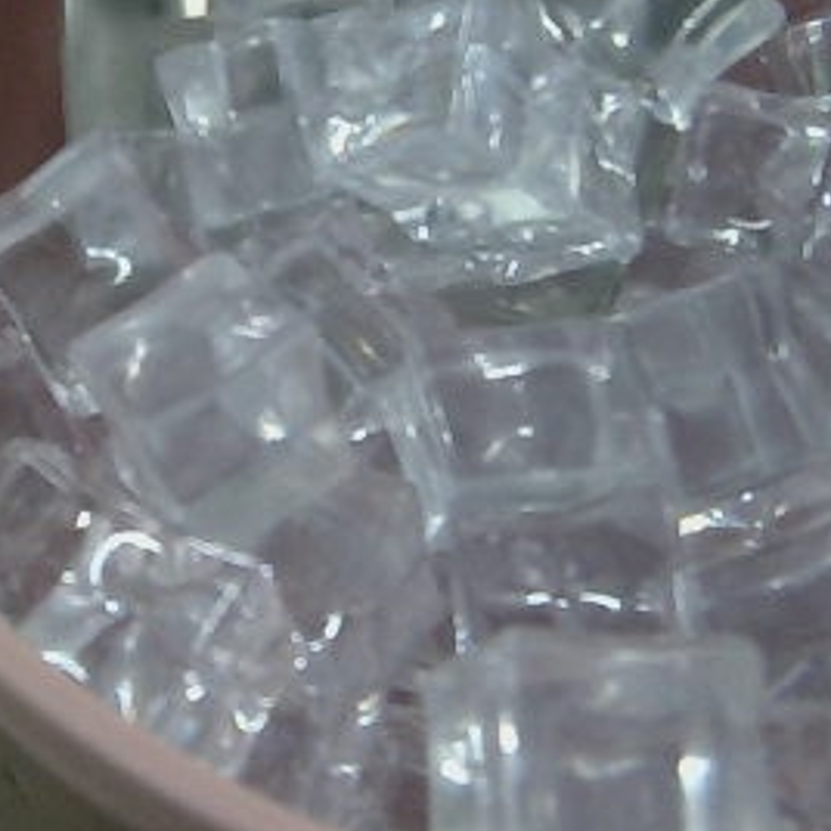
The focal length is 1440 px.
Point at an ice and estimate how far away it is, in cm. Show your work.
Location: (596, 820)
Endpoints: (428, 768), (768, 785)
Size in the image = √((768 - 428)² + (785 - 768)²) = 340 px
Actual size ≈ 2.9 cm
Depth = focal length × actual size / size in the image = 1440 × 2.9 / 340 = 12.3 cm
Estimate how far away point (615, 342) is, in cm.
15.1
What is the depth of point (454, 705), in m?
0.130
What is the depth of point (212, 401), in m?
0.145
